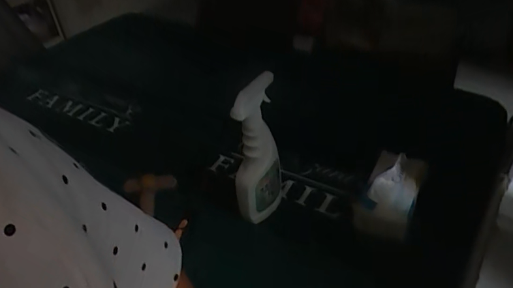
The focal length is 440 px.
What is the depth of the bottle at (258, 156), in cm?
70.9
